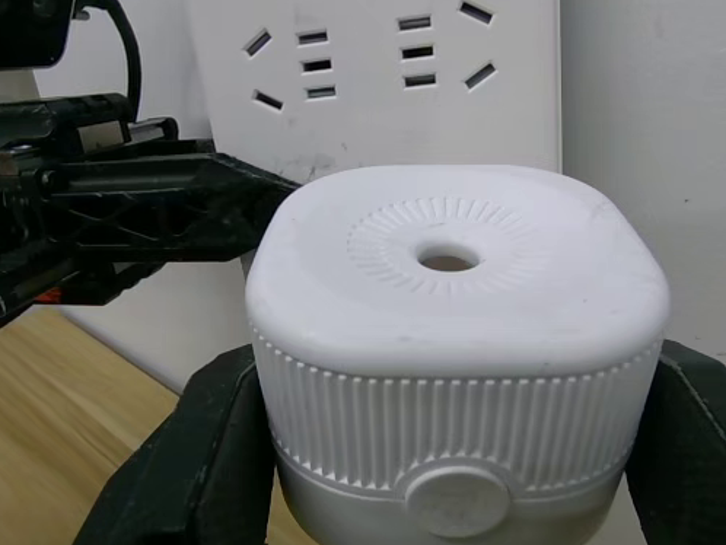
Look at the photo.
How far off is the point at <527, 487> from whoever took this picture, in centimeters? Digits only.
6.9
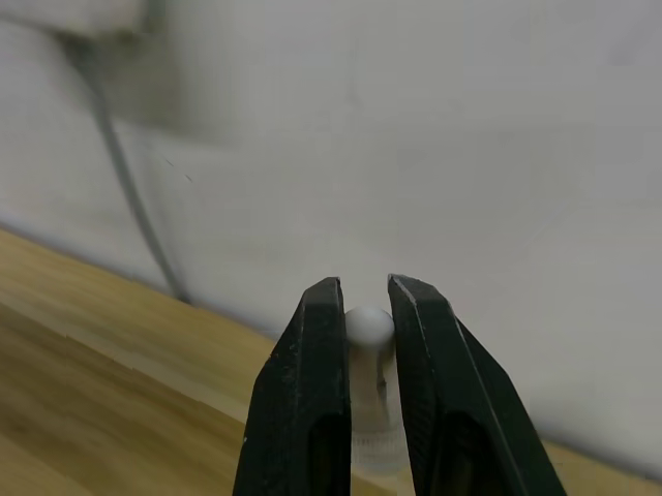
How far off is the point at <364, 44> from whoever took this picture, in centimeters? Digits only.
16.6
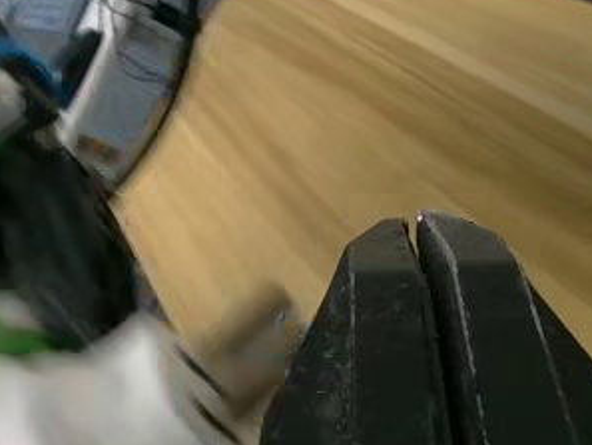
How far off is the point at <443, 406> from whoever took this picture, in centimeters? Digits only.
6.6
